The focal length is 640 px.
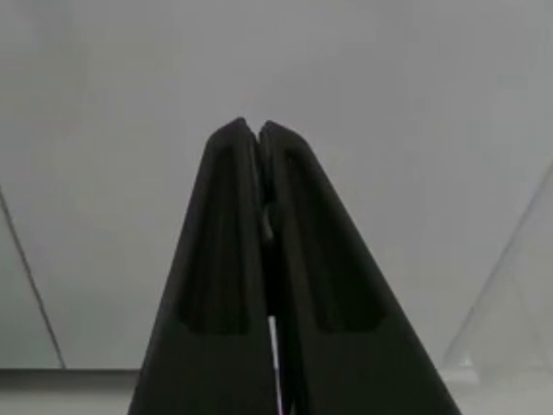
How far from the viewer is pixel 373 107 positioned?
0.38 meters

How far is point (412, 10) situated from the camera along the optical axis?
33.0cm

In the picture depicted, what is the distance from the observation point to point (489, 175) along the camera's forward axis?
448 millimetres

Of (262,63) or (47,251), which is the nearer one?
(262,63)

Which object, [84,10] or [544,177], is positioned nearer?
[84,10]

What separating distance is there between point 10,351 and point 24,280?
0.513 ft

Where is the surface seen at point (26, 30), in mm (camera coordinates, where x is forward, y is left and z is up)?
(318, 133, 94)

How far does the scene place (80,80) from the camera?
0.35 metres

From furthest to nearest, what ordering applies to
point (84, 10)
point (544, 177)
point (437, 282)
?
point (437, 282)
point (544, 177)
point (84, 10)

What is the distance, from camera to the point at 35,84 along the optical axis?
348mm

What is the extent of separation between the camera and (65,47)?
32.8 cm

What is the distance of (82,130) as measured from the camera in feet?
1.25

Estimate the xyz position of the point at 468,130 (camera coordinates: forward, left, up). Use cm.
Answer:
(40.9, -12.0, 4.9)

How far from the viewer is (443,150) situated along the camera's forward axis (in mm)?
422

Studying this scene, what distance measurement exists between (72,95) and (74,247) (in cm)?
16.5

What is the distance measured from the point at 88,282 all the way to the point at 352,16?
1.077 feet

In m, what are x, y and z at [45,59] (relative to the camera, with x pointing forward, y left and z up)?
(0.335, 0.128, 0.082)

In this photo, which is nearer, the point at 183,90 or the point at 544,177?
the point at 183,90

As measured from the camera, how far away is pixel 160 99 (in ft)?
1.20

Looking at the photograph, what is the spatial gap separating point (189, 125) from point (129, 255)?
160 mm

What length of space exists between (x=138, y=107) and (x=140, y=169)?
5.7 centimetres

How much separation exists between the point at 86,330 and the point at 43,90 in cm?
31.7

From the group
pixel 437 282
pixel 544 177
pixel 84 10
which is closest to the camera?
pixel 84 10
